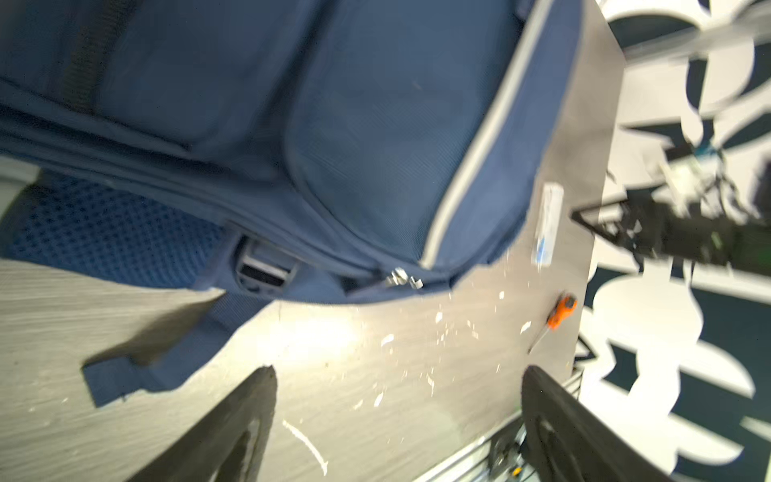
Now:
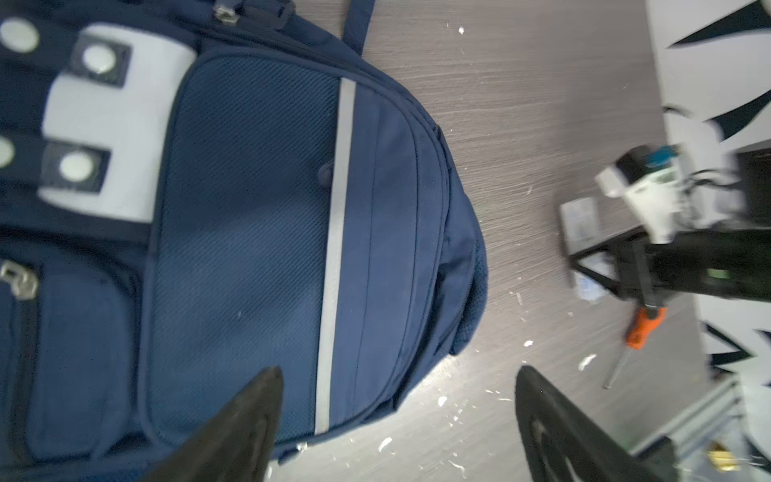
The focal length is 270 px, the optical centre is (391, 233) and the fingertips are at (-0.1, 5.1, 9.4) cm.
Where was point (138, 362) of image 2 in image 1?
[311, 59]
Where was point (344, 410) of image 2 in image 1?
[445, 255]
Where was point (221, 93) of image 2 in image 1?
out of view
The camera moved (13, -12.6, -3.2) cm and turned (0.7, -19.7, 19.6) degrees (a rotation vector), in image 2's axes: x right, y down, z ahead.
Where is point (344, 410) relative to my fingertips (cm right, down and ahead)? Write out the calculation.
Same point in image 1: (445, 255)
Lens distortion: small
Without the rotation = (445, 255) rotated by (-0.7, 19.7, -19.6) degrees = (557, 222)
Parallax in x = 557 - 344 = 213 px
Pixels from centre = 557 - 391 = 166 px
Depth = (focal length * move right - pixels from centre * move ahead) / parallax = (270 * 13 - 166 * (-3.2)) / 213 = (3510 - (-531.2)) / 213 = 4041.2 / 213 = 19.0 cm
Right of the camera ≈ -3.3 cm
Down from the camera ≈ 11.7 cm
Offset = (right, down, depth) - fingertips = (-3.3, 11.7, 19.0) - (-0.1, 5.1, 9.4) = (-3.2, 6.6, 9.6) cm
Would closing now pinch that exact spot? no
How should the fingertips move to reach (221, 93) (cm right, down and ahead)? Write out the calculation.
Same point in image 1: out of view, so can't triangulate
Depth ≈ 16.8 cm
Right of the camera ≈ -10.6 cm
Down from the camera ≈ -8.2 cm
Offset = (right, down, depth) - fingertips = (-10.6, -8.2, 16.8) - (-0.1, 5.1, 9.4) = (-10.5, -13.3, 7.4) cm
Would closing now pinch that exact spot? no
